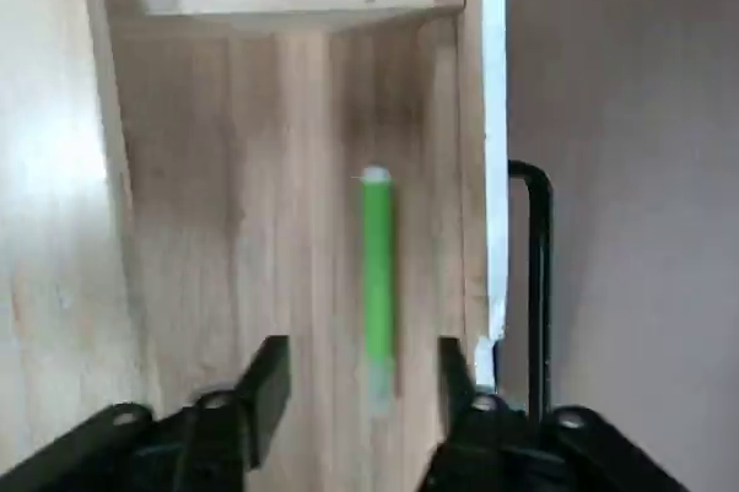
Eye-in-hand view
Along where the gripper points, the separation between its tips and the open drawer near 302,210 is 8.0 centimetres.
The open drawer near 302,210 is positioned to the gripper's left.
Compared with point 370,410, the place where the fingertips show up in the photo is higher.
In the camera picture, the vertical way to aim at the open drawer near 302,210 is up.
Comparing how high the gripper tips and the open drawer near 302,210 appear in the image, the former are lower.
